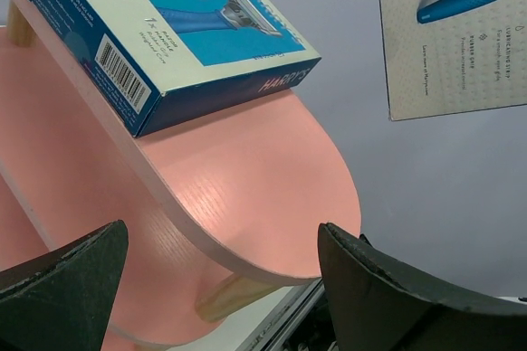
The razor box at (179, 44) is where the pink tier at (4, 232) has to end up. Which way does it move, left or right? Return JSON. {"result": "right"}
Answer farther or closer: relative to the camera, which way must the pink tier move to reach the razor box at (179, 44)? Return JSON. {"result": "closer"}
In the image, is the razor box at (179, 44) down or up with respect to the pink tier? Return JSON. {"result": "up"}
